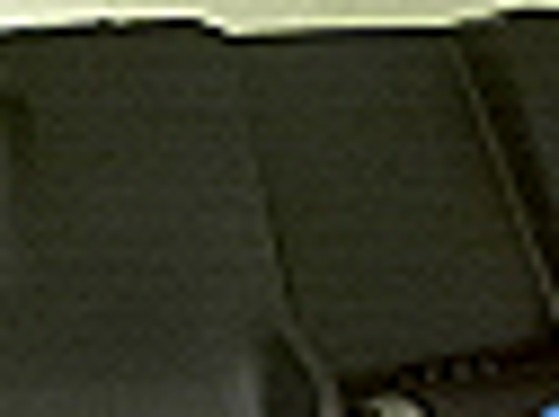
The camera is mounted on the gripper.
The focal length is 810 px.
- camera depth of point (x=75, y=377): 0.41 m
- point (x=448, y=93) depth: 0.57 m
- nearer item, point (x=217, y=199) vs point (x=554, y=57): Point (x=217, y=199)
